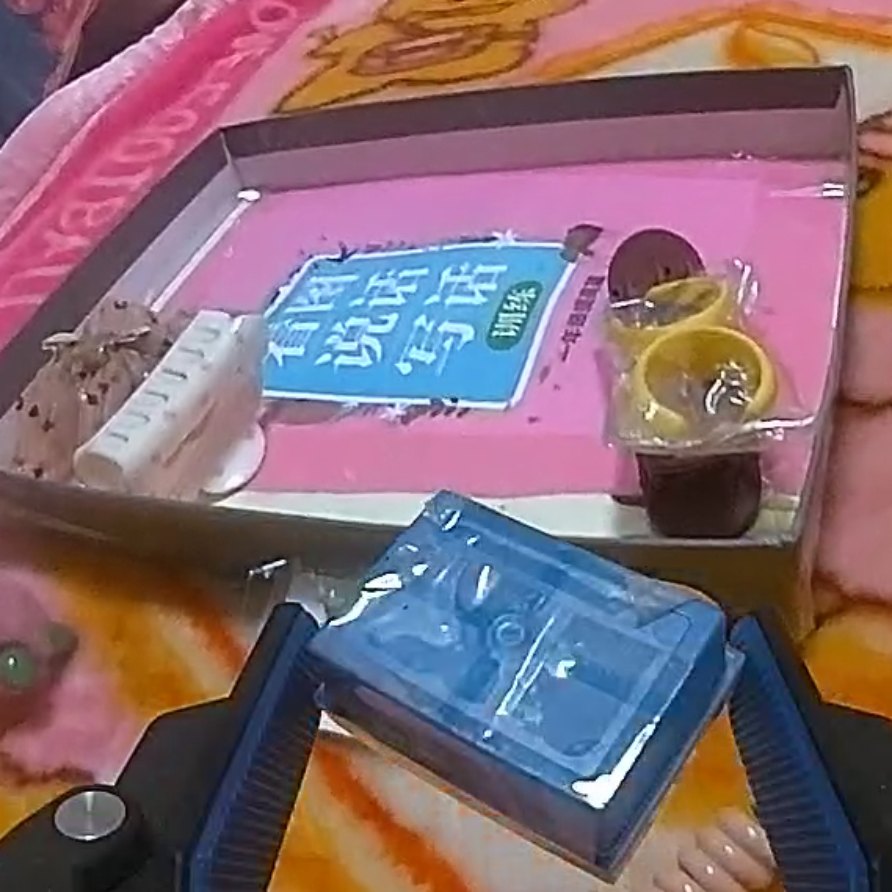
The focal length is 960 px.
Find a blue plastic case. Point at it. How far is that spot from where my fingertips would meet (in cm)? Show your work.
Where the fingertips would meet: at (531, 656), depth ~ 12.9 cm
Blue plastic case: at (535, 696), depth ~ 9.7 cm
Forward = object depth - fingertip depth = 9.7 - 12.9 = -3.2 cm
Right of the fingertips ~ 0.0 cm
Down from the fingertips ~ -0.4 cm
Total distance = sqrt(forward**2 + right**2 + down**2) = sqrt((-3.2)**2 + 0.0**2 + (-0.4)**2) = 3.2 cm
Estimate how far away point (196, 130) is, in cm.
55.4
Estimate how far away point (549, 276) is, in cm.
33.8
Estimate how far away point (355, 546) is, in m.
0.230
